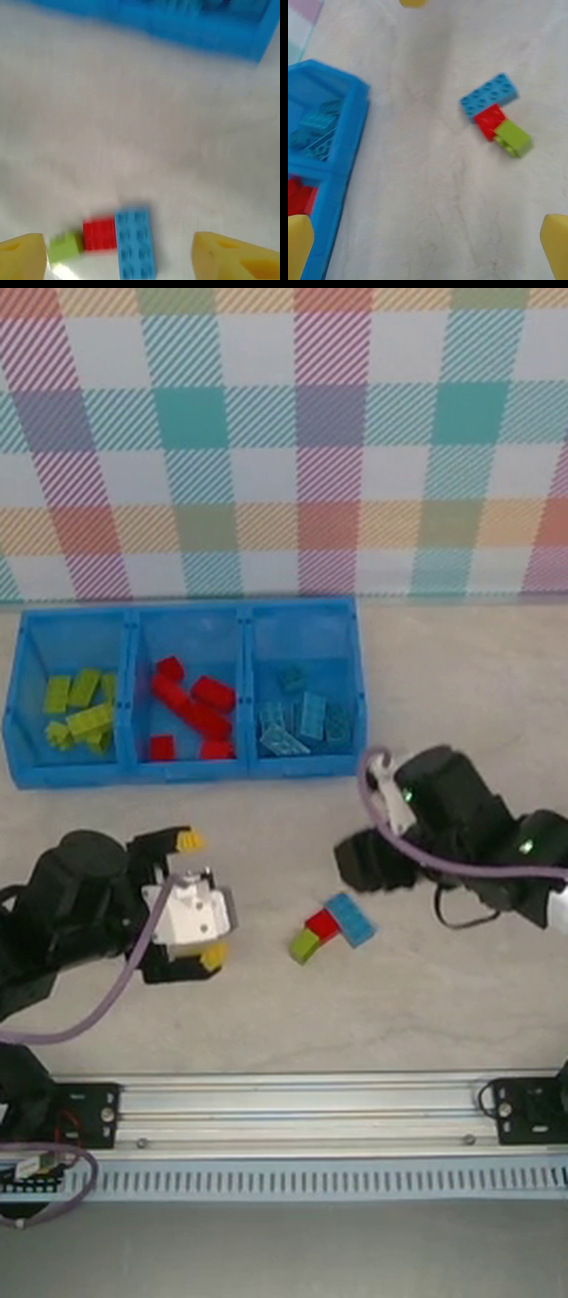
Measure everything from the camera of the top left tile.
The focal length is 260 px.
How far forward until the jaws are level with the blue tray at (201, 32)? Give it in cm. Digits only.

18.3

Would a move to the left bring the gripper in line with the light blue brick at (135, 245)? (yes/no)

No.

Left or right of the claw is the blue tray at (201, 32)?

right

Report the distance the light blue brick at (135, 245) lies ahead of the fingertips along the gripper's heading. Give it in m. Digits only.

0.099

